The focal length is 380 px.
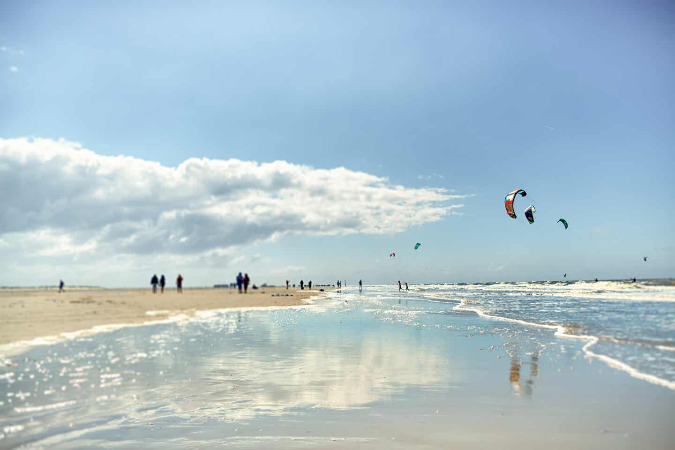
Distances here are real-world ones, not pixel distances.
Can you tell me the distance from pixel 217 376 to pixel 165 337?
21.5 feet

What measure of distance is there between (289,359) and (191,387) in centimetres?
357

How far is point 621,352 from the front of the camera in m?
12.0

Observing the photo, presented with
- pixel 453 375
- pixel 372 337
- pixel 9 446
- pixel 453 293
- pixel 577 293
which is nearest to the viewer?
pixel 9 446

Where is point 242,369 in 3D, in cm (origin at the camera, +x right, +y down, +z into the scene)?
(-246, 375, 981)

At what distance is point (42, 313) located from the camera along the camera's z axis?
19.6 meters

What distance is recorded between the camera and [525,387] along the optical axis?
26.8ft

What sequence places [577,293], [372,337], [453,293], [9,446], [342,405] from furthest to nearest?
[453,293]
[577,293]
[372,337]
[342,405]
[9,446]

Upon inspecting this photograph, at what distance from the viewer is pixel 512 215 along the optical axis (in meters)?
41.8

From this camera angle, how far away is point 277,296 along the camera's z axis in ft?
173

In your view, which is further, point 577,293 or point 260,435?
point 577,293

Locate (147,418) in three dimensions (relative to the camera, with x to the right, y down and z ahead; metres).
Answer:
(-3.16, 3.22, 6.31)

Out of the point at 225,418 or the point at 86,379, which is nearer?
the point at 225,418

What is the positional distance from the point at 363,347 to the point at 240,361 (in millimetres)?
4432

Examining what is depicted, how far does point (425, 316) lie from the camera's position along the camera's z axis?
25.5 m

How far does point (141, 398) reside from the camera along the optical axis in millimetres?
7285

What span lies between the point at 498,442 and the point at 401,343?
8.70m

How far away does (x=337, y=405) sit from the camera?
23.3 ft

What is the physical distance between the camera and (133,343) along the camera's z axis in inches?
509

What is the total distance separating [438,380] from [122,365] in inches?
311

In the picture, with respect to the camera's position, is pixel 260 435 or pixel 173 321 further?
pixel 173 321

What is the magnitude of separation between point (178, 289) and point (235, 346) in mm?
50373

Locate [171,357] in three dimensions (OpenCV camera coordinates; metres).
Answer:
(-4.76, 3.79, 10.84)
